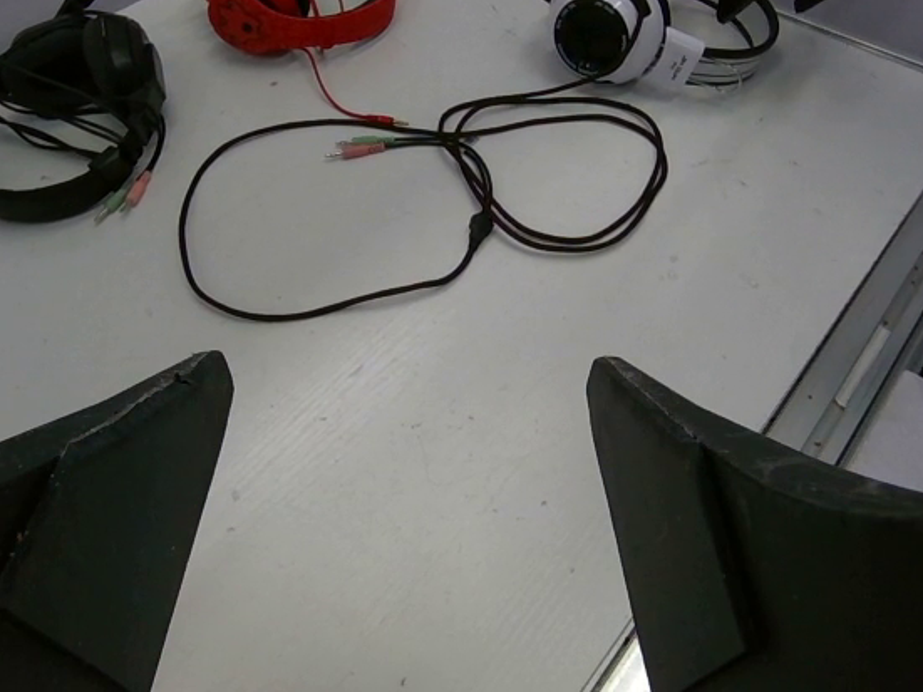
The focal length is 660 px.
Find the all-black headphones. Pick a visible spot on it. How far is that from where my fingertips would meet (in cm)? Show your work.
Where the fingertips would meet: pixel (405, 370), depth ≈ 14.9 cm
All-black headphones: pixel (86, 62), depth ≈ 53.7 cm
Ahead = object depth - fingertip depth = 53.7 - 14.9 = 38.8 cm
Right of the fingertips ≈ -27.8 cm
Down from the fingertips ≈ -20.9 cm
Distance = sqrt(ahead^2 + right^2 + down^2) = sqrt(38.8^2 + (-27.8)^2 + (-20.9)^2) = 52.1 cm
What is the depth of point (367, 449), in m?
0.390
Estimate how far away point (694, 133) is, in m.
0.540
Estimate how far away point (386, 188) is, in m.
0.513
